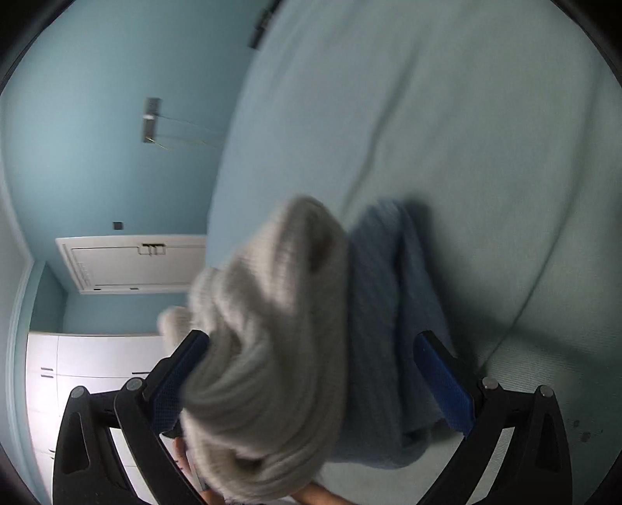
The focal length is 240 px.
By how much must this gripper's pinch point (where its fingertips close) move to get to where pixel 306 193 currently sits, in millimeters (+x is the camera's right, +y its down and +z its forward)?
(-7, -121, 147)

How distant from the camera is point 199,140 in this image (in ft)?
4.628

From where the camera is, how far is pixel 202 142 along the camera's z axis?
1435 mm

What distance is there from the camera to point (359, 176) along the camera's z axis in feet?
0.658

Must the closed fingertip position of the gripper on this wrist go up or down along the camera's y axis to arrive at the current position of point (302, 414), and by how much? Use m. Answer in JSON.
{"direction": "down", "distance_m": 0.035}

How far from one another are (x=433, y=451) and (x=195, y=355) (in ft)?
0.590

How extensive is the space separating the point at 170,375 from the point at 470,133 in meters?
0.200

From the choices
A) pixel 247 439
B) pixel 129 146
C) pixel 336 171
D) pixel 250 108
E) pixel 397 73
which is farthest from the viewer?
pixel 129 146

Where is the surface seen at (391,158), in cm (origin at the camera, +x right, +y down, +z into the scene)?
(6.2, -8.3, 16.8)

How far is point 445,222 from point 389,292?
0.058 metres

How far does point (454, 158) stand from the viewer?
121 millimetres

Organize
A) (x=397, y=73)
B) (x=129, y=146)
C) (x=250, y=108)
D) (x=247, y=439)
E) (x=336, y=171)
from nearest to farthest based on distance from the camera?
(x=247, y=439) < (x=397, y=73) < (x=336, y=171) < (x=250, y=108) < (x=129, y=146)

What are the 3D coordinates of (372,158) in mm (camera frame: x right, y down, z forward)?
(51, -90, 185)

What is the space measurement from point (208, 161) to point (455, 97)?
1841 mm

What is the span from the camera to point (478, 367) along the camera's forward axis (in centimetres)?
10.8

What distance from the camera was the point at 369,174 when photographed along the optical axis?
7.48 inches

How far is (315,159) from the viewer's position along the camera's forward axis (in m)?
0.259

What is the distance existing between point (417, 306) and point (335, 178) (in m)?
0.155

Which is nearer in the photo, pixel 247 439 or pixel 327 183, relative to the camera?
pixel 247 439

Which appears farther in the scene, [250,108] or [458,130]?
[250,108]

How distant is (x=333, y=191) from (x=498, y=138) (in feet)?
0.546

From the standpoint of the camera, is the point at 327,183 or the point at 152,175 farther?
the point at 152,175

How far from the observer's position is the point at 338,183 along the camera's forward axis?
0.742 feet

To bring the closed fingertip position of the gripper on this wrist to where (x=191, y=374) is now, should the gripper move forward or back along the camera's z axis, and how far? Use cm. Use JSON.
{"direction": "back", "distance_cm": 3.9}

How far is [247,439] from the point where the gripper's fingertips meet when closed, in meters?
0.069

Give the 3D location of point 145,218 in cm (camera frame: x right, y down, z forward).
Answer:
(-148.6, -40.7, 173.4)

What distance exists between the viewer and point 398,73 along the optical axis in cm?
14.5
